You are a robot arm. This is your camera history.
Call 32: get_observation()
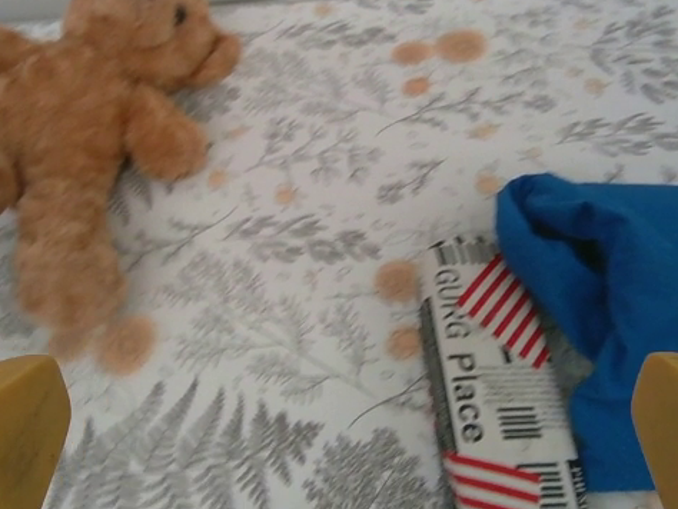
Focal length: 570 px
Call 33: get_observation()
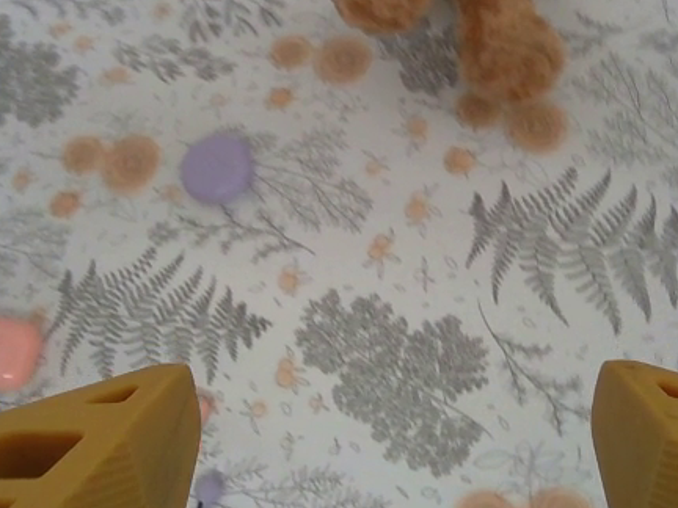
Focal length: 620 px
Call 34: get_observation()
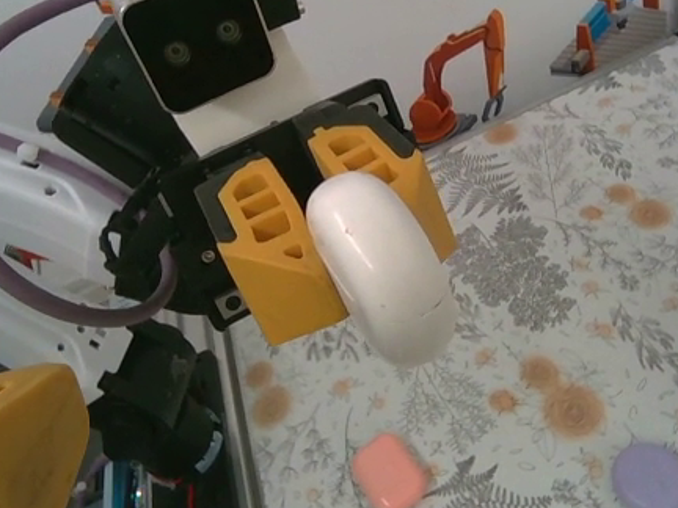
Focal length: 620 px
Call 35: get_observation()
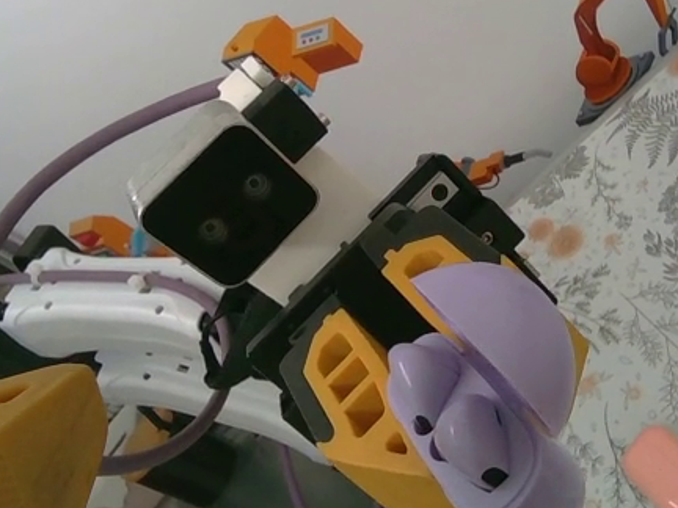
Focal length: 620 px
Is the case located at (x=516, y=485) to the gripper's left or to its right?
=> The lateral correction needed for the case located at (x=516, y=485) is to the right.
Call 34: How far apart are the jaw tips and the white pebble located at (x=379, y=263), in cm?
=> From the fingertips, the distance to the white pebble located at (x=379, y=263) comes to 4.2 centimeters.
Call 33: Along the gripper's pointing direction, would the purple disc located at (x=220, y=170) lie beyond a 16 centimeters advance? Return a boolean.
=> true
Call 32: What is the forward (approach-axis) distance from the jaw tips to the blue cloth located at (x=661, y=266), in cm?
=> Projected onto the approach axis, the distance from the fingertips to the blue cloth located at (x=661, y=266) comes to 15.2 centimeters.
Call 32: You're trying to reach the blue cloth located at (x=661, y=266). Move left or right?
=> To bring the tool in line with the blue cloth located at (x=661, y=266), nudge it right.
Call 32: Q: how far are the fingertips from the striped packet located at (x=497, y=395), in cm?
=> Distance from the claw tips to the striped packet located at (x=497, y=395) is estimated at 20.0 centimeters.
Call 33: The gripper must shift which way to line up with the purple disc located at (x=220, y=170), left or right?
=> Relative to the end effector, the purple disc located at (x=220, y=170) falls on the left.
